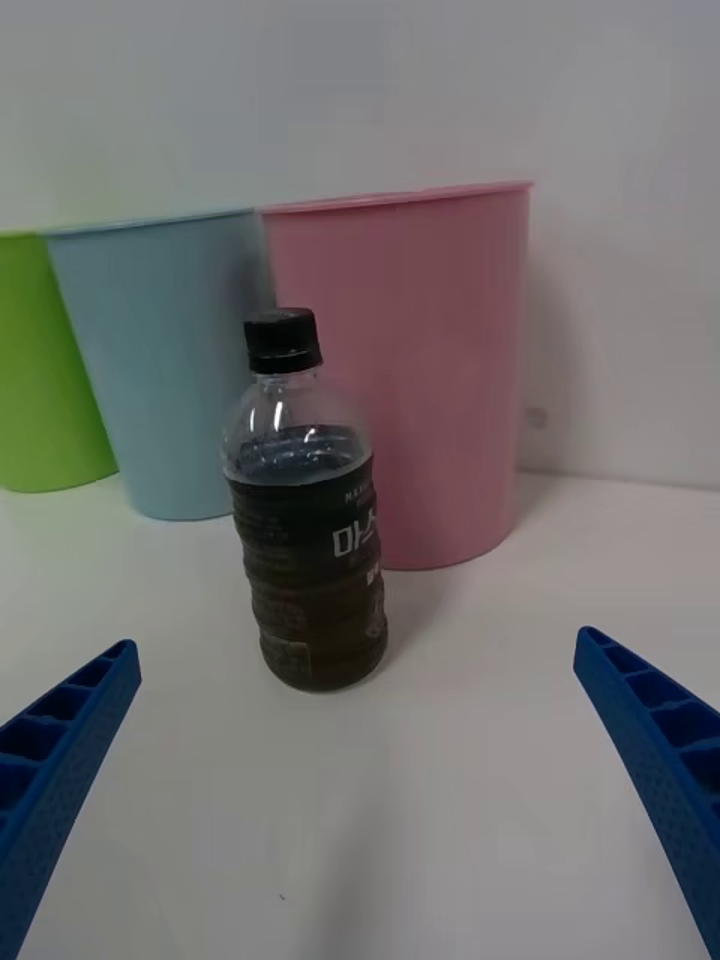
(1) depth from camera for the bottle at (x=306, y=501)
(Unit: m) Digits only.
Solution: 0.249
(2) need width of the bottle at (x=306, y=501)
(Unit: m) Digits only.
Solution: 0.066
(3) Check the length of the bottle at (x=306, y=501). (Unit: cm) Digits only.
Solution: 18.4
